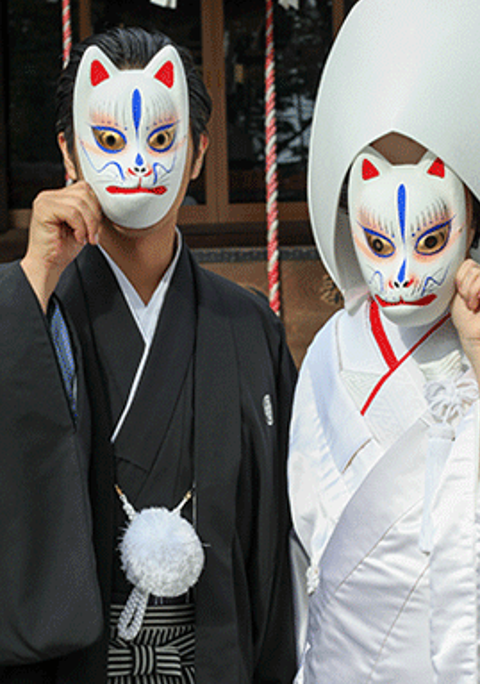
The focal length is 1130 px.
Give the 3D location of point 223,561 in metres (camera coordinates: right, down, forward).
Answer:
(-0.03, 0.37, 1.90)

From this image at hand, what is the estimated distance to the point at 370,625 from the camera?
1.75 meters

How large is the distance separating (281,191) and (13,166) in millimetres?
1912

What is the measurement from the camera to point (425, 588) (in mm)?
1714

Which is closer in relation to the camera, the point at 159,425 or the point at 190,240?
the point at 159,425

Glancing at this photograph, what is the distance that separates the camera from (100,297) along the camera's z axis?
1993mm

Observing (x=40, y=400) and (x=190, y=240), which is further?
(x=190, y=240)

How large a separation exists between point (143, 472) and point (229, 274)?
4.80 m

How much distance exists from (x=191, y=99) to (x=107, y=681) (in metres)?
1.02

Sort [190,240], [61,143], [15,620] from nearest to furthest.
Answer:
[15,620], [61,143], [190,240]

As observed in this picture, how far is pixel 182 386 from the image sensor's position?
1962 mm

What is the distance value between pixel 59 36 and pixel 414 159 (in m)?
6.62

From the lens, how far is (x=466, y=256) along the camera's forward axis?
69.8 inches

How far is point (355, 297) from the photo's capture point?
1955mm

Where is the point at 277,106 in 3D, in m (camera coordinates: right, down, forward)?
(0.27, -1.68, 8.03)

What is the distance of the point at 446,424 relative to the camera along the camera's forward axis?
5.66 ft

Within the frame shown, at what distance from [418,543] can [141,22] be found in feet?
22.2

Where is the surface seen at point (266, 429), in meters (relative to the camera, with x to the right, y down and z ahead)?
(0.05, 0.16, 2.01)

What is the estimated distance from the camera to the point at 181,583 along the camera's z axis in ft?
5.91

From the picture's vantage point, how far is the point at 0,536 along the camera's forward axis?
176cm

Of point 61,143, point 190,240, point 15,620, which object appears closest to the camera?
point 15,620

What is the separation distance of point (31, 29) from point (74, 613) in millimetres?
6841
